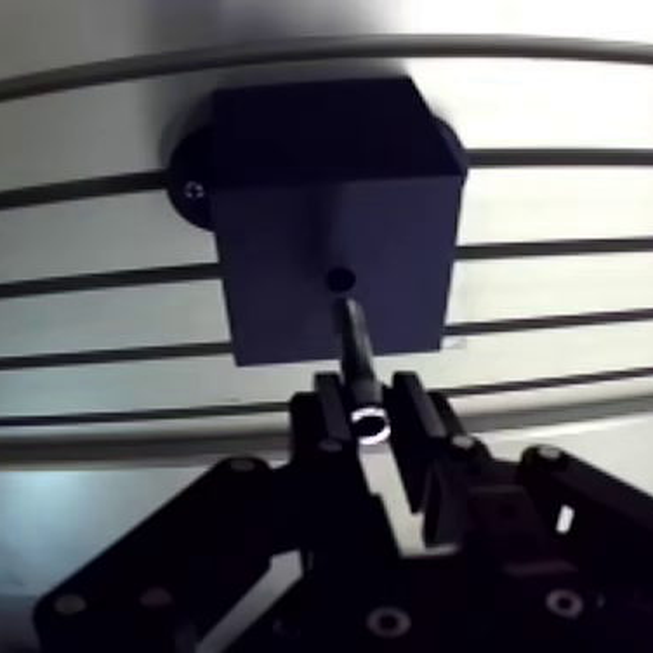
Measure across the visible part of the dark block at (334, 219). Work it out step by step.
Physical size ≈ 7.3 cm
Edges: (214, 229), (458, 210)
Apparent size = √((458 − 214)² + (229 − 210)²) = 245 px
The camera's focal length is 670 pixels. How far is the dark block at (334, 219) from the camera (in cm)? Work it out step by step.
Depth = focal length × physical size / apparent size = 670 × 7.3 / 245 = 20.0 cm
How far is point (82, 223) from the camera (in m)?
0.278
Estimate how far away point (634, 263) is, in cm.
29.4
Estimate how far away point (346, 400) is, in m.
0.164
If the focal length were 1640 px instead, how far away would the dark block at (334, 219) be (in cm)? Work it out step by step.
Depth = focal length × physical size / apparent size = 1640 × 7.3 / 245 = 48.9 cm
